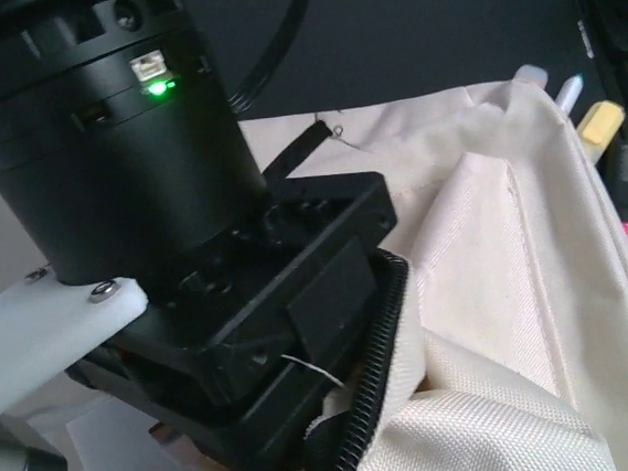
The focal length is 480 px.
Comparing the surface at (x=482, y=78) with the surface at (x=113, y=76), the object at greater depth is the surface at (x=482, y=78).
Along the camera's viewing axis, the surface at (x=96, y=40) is 77mm out.
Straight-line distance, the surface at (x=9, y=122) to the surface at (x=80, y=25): 19mm.
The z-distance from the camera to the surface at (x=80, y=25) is 76mm.
